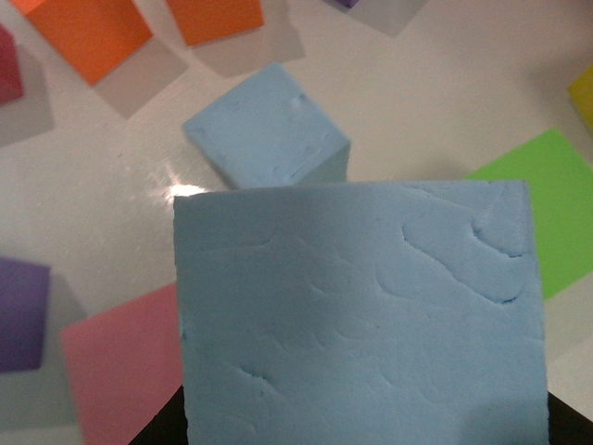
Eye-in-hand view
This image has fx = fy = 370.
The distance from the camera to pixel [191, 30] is 25.1 centimeters.
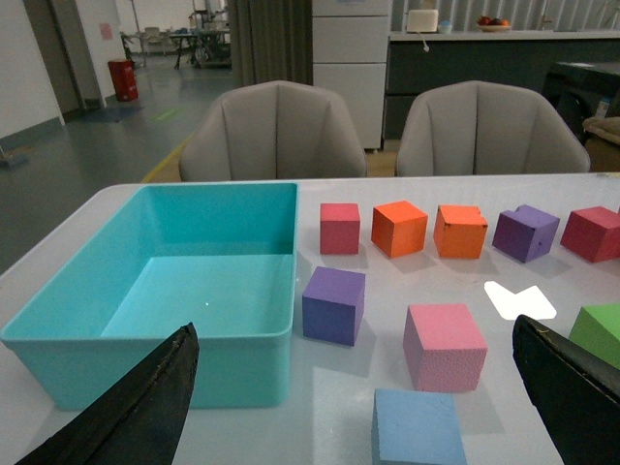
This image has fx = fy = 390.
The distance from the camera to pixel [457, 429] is 27.8 centimeters.
